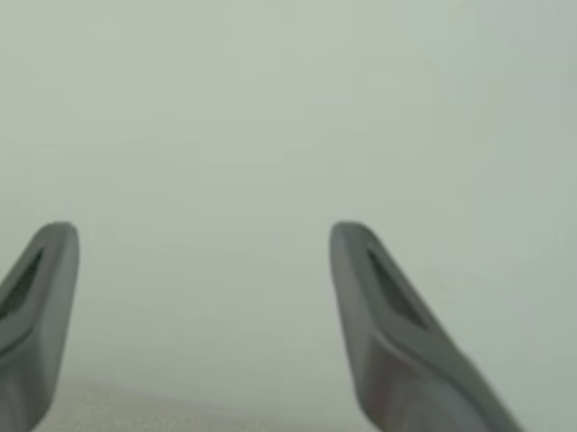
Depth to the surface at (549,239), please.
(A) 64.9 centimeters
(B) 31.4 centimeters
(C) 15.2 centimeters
(A) 64.9 centimeters
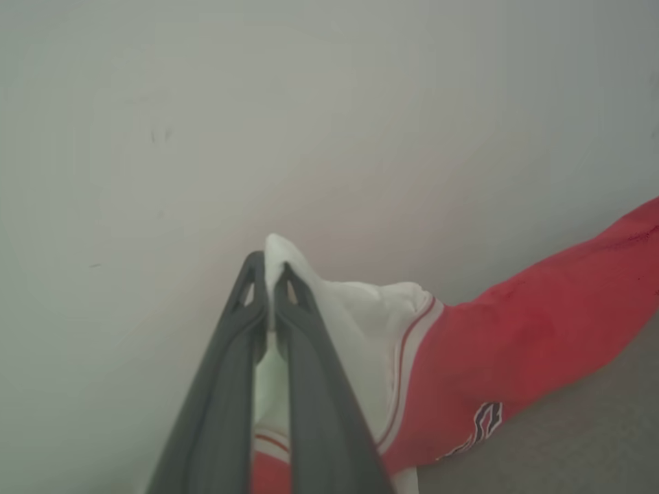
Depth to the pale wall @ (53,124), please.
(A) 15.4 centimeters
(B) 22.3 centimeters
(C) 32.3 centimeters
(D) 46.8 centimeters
(B) 22.3 centimeters
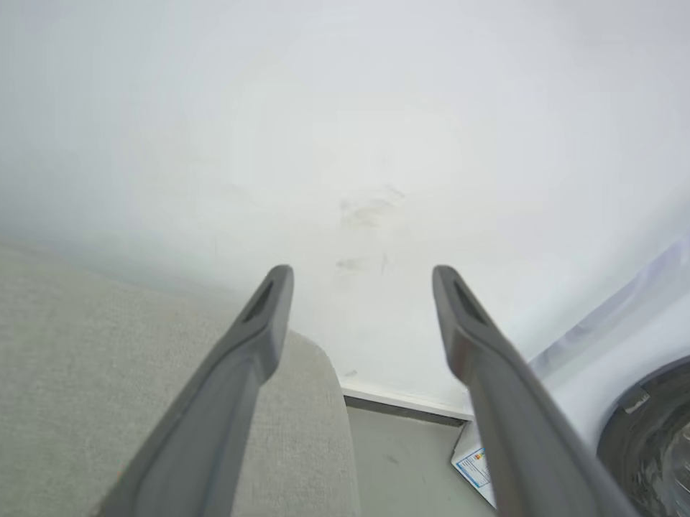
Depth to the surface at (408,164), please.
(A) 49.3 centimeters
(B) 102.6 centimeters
(A) 49.3 centimeters
